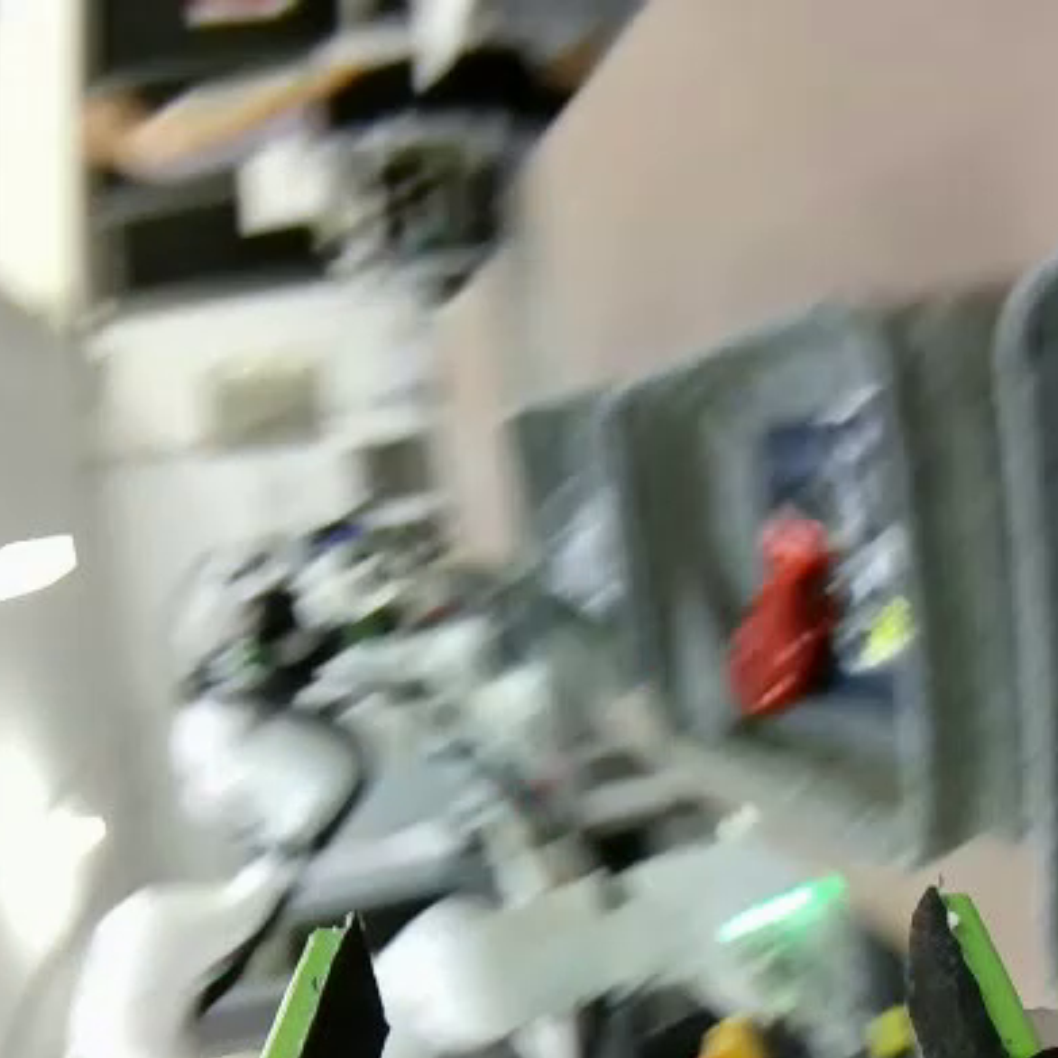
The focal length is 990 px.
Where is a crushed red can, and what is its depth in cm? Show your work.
Location: (786, 610)
Opposite edges: (749, 613), (832, 624)
Size in the image = √((832 − 749)² + (624 − 613)²) = 84 px
Real size ≈ 4.6 cm
Depth = focal length × real size ÷ size in the image = 990 × 4.6 ÷ 84 = 54.2 cm
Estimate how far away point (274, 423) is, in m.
5.17
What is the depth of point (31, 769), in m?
3.56
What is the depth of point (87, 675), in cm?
448.7
